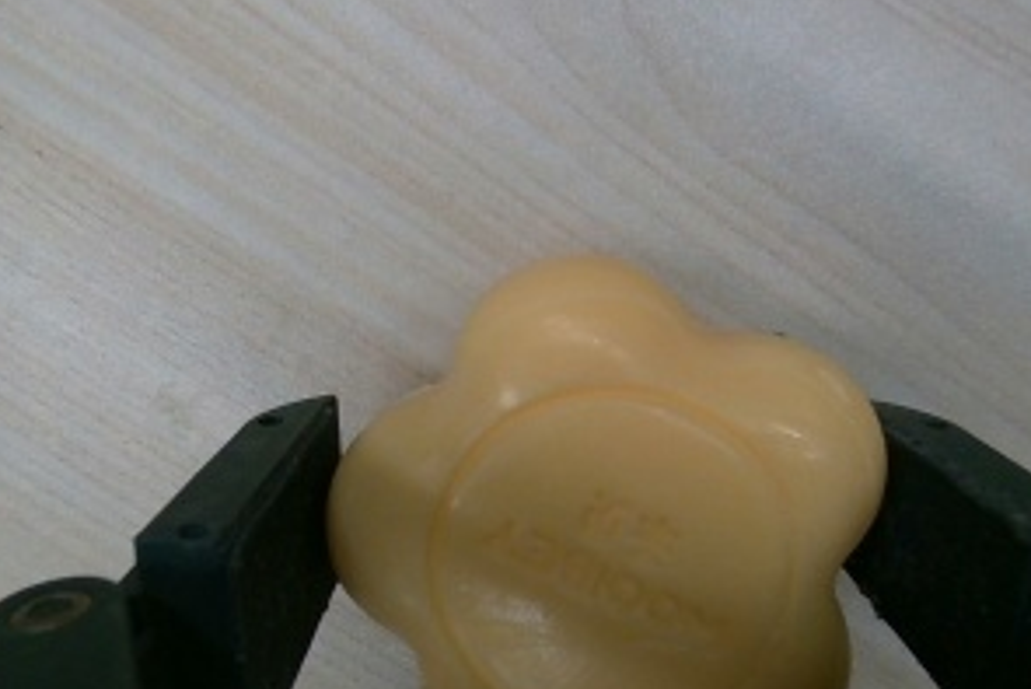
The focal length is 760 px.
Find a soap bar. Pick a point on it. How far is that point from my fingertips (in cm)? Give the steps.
Where the fingertips would meet: at (583, 442), depth ≈ 11.2 cm
Soap bar: at (606, 533), depth ≈ 6.9 cm
Forward = object depth - fingertip depth = 6.9 - 11.2 = -4.3 cm
Right of the fingertips ≈ -0.1 cm
Down from the fingertips ≈ 0.6 cm
Straight-line distance = √(forward² + right² + down²) = √((-4.3)² + (-0.1)² + 0.6²) = 4.3 cm
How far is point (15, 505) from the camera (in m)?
0.123
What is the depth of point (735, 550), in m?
0.068
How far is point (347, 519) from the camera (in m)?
0.078
